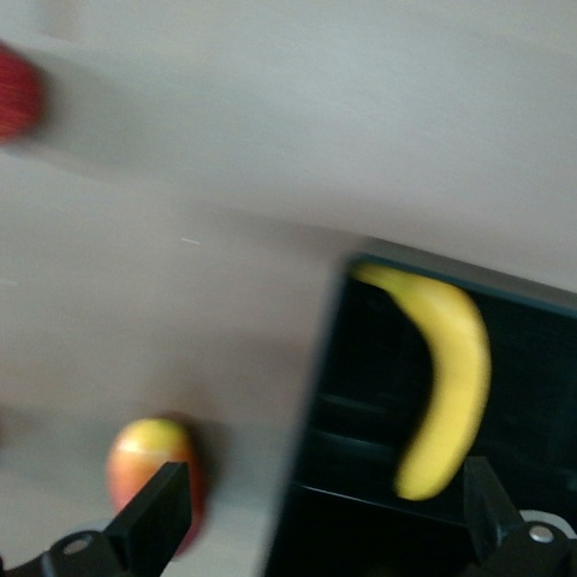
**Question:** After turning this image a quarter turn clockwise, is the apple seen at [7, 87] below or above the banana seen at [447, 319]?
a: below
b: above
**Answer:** b: above

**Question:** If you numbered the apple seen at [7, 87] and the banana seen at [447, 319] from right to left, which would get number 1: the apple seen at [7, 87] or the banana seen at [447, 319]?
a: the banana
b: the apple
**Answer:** a: the banana

